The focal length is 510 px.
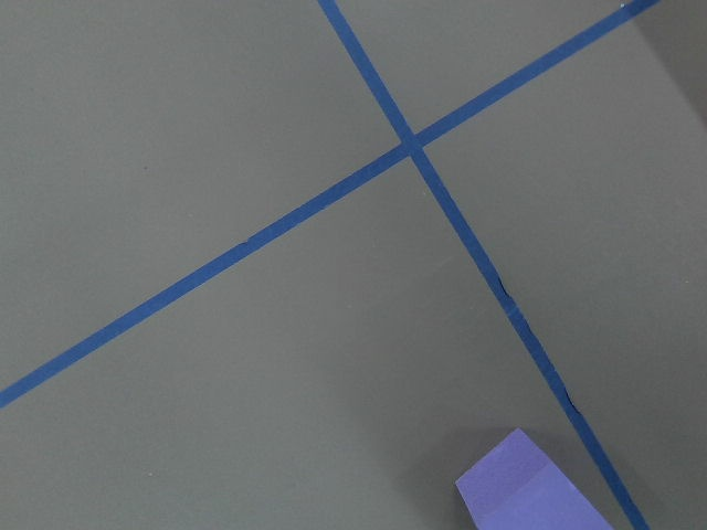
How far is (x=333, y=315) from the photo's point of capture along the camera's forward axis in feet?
1.184

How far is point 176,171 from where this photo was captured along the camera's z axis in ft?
1.152

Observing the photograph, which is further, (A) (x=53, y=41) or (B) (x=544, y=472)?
(A) (x=53, y=41)

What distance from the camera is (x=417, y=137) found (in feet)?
1.169

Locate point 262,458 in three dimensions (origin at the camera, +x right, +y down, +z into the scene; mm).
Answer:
(-65, 136, 364)

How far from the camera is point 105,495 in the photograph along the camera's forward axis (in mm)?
361

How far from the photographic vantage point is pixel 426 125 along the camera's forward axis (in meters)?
0.356

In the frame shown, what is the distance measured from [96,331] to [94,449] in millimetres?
84

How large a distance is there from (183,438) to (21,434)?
0.112 m

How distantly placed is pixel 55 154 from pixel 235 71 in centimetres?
13.5

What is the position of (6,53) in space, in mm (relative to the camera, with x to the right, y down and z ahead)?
(-234, -144, 342)

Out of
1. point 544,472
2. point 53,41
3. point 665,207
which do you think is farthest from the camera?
point 665,207

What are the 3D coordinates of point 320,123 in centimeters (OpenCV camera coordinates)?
(-2.2, -9.9, 35.3)

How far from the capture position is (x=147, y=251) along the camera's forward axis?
35.3 centimetres

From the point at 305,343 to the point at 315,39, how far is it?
210 mm

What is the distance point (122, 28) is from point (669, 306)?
16.90 inches

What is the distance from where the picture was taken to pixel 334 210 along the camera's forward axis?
14.03 inches

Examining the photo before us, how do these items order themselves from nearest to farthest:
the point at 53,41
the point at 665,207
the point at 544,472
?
1. the point at 544,472
2. the point at 53,41
3. the point at 665,207

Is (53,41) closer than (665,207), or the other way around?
(53,41)

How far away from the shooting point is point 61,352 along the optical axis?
0.354m

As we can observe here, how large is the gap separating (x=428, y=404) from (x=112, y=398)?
22.2 centimetres

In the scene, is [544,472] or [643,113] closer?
[544,472]

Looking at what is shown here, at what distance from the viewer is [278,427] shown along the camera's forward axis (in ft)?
1.192
